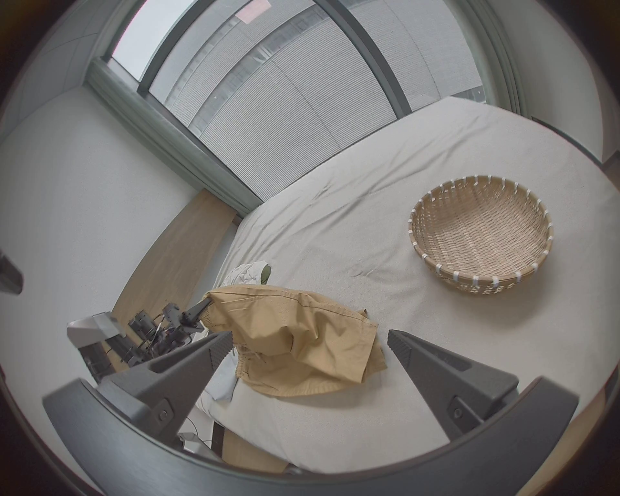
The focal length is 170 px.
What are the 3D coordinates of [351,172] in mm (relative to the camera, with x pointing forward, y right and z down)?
(761, 205, -370)

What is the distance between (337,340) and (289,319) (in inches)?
3.77

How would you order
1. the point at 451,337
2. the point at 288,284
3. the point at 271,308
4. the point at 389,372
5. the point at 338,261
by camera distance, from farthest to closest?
1. the point at 288,284
2. the point at 338,261
3. the point at 271,308
4. the point at 389,372
5. the point at 451,337

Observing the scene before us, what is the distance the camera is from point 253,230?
1142mm

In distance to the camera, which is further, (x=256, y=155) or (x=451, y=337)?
(x=256, y=155)

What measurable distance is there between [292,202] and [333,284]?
2.267 feet

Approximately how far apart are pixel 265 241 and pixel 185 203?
3.032 feet

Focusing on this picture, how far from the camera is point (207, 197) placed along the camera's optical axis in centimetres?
130.8

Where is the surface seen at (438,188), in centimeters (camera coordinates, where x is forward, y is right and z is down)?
(30.7, 29.0, -13.5)

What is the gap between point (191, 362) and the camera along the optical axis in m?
0.052

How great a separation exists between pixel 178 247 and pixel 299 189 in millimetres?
926

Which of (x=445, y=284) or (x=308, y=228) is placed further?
(x=308, y=228)

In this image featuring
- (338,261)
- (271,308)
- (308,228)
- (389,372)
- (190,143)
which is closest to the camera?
(389,372)

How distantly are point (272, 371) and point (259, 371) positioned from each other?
50mm

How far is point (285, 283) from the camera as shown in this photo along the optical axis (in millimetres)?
576

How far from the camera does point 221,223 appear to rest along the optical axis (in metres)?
1.333

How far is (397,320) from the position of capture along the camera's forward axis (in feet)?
0.938

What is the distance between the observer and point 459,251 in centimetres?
27.3

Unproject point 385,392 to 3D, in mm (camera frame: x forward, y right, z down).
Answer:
(218, 131, 251)

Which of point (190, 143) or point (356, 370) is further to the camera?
point (190, 143)

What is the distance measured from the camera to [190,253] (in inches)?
40.47

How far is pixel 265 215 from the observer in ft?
3.838

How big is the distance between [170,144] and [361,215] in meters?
1.526
